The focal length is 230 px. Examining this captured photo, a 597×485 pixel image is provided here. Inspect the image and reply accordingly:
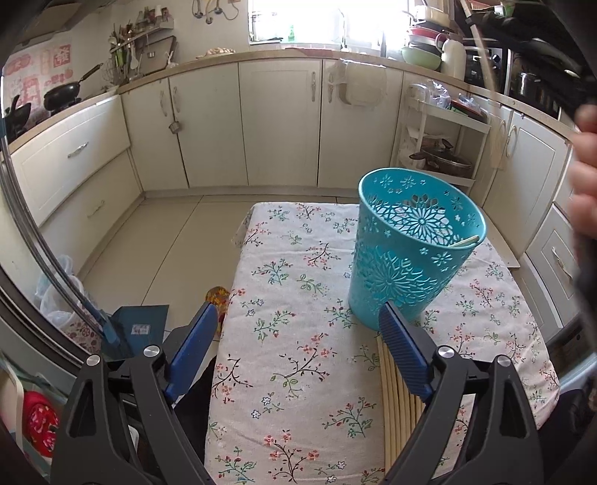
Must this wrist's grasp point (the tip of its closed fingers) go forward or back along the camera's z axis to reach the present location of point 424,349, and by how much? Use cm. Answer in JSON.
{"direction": "back", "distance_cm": 5.9}

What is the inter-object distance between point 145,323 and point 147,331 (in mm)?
40

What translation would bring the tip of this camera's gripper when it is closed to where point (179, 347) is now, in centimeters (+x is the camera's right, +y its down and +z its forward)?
(-4.5, 0.6, -5.6)

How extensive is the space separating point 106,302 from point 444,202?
113.9 centimetres

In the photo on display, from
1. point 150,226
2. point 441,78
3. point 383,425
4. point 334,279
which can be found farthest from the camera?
point 150,226

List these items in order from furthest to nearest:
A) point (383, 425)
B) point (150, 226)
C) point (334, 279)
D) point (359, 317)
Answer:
point (150, 226), point (334, 279), point (359, 317), point (383, 425)

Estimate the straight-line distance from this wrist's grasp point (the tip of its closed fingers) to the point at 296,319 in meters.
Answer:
0.145

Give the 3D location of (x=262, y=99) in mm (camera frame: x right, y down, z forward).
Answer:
(-154, -638, 878)

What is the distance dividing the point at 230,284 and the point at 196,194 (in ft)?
2.304

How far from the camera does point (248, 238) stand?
0.364m

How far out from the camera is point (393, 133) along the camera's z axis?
936mm

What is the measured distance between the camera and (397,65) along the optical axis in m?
0.709

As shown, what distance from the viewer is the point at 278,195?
122.9cm

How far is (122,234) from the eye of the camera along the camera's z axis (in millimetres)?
1012

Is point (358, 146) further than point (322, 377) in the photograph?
Yes

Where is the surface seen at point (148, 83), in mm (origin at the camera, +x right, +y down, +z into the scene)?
(-745, -800, 759)

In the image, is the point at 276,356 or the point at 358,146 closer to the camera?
the point at 276,356

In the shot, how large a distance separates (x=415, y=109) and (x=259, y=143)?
727 mm

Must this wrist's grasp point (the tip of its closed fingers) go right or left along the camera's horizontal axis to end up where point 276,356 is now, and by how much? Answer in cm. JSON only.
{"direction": "left", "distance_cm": 2.2}

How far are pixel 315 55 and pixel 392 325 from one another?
3.405 feet

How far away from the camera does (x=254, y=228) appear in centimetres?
37.9

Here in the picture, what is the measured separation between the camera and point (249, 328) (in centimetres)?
25.1

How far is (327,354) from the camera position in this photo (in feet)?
0.759

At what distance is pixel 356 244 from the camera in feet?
0.726

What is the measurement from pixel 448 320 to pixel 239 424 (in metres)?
0.286

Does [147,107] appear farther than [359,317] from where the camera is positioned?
Yes

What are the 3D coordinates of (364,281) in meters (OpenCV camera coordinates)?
(0.067, 0.039, 0.217)
